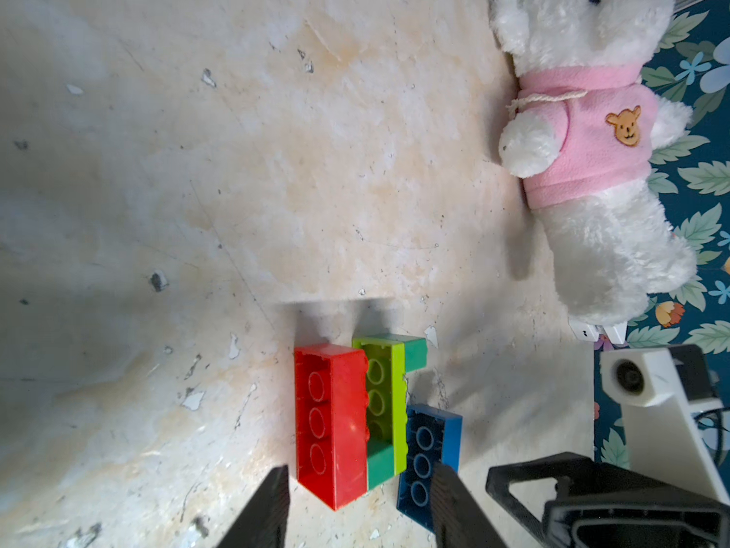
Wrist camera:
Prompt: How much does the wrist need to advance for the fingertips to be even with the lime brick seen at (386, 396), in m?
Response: 0.069 metres

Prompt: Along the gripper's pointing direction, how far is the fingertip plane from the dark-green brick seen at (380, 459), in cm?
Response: 4.8 centimetres

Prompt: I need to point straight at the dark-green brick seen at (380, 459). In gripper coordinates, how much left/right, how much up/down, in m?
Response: 0.007 metres right and 0.053 metres down

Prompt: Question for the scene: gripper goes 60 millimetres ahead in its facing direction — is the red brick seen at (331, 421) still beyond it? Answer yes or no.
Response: no

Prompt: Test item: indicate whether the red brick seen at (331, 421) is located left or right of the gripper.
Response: left

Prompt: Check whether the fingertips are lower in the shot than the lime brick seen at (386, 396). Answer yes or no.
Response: yes

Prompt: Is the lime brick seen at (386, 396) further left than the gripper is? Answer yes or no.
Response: no

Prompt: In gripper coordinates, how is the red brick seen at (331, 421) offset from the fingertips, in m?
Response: 0.015 metres left, 0.023 metres down and 0.043 metres forward

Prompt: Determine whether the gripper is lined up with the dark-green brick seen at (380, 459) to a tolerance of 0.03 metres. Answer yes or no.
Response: no

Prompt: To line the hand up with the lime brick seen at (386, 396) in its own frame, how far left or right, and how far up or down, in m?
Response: 0.011 metres right and 0.034 metres down

